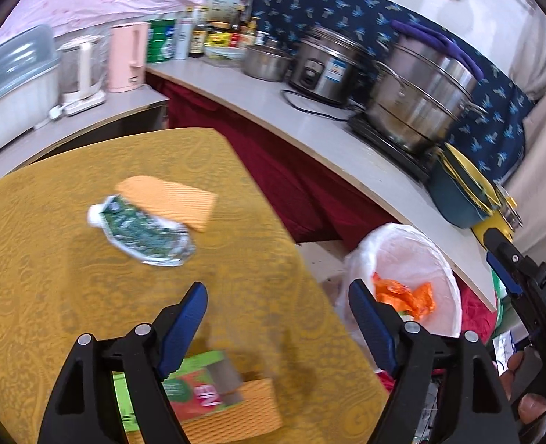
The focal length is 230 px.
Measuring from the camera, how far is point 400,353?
0.061 meters

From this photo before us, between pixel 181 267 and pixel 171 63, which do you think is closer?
pixel 181 267

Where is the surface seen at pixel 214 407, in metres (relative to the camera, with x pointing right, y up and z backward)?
(-0.047, -0.144, -0.128)

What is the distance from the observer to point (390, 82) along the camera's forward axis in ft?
1.441

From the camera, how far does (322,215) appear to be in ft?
2.163

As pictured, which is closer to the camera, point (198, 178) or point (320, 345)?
point (320, 345)

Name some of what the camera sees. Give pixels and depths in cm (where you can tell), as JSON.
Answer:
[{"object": "yellow table", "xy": [55, 295]}, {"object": "orange cloth", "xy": [173, 200], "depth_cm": 27.9}]

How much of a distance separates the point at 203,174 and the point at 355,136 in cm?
44.8

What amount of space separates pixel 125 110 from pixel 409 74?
2.450 ft

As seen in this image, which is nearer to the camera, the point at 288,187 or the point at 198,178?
the point at 198,178

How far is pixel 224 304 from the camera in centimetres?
22.9

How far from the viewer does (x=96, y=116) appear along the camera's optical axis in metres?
0.419

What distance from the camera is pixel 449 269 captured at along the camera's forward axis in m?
0.351

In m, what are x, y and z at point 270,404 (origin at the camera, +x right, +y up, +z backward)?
(-0.003, -0.169, -0.159)

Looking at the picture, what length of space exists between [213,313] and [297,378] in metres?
0.113

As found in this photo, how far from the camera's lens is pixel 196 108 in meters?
0.622

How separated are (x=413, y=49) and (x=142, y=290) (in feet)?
2.303

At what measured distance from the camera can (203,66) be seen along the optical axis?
0.668 meters
